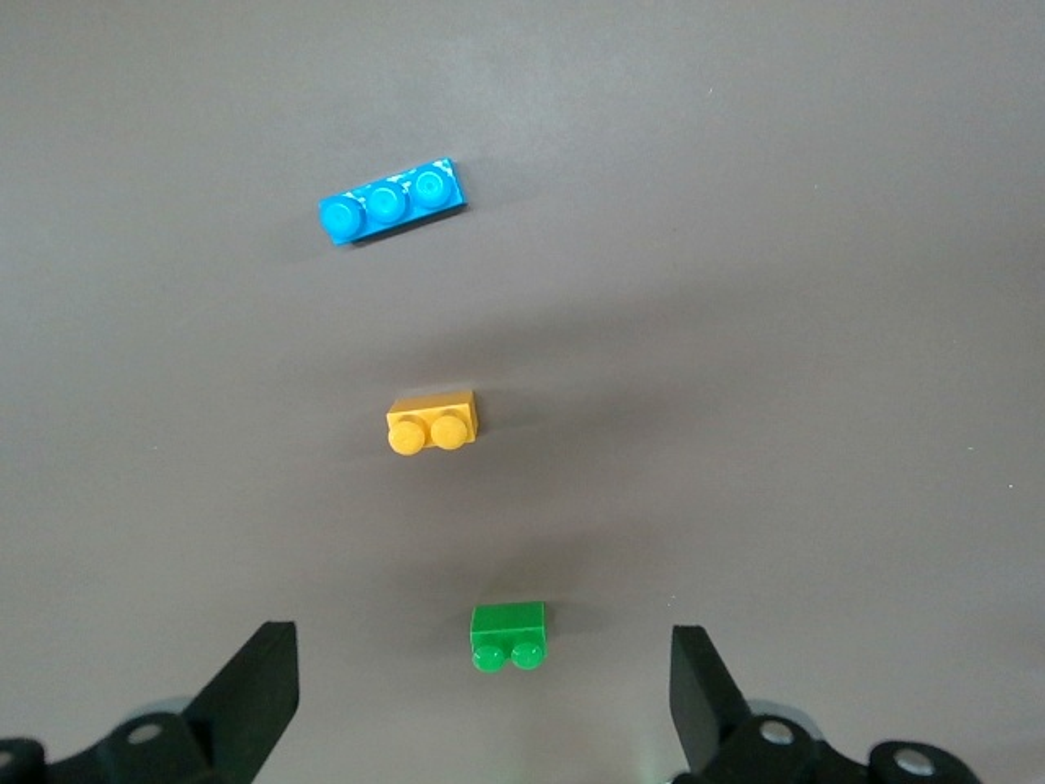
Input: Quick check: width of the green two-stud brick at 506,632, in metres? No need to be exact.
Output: Best guess: 0.06m.
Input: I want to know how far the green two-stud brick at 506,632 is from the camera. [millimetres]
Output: Depth: 531mm.
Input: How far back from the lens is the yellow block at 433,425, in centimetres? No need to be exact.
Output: Its depth is about 46cm.
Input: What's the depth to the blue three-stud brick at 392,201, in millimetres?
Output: Close to 416mm.
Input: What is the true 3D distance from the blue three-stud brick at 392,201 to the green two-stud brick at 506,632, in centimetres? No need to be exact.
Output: I'd say 35cm.
